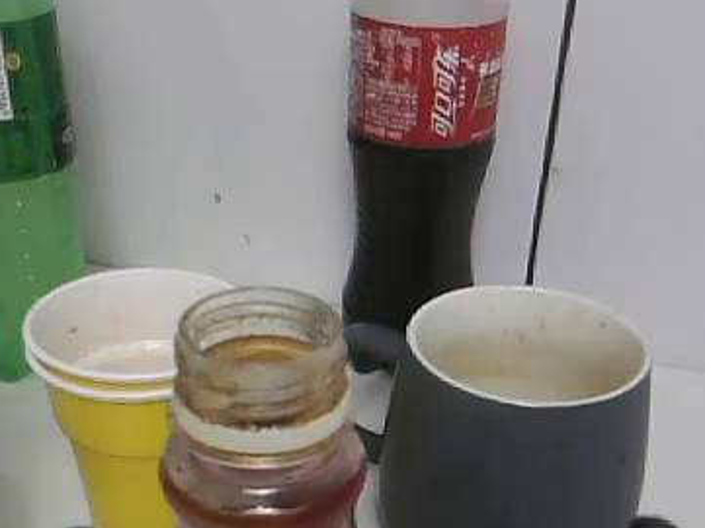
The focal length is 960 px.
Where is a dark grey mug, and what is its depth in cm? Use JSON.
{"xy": [516, 433], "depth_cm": 27.6}
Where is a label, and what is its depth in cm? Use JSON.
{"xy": [424, 85], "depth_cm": 35.0}
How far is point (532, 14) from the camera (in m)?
0.390
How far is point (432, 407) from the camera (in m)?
0.288
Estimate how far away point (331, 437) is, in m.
0.160
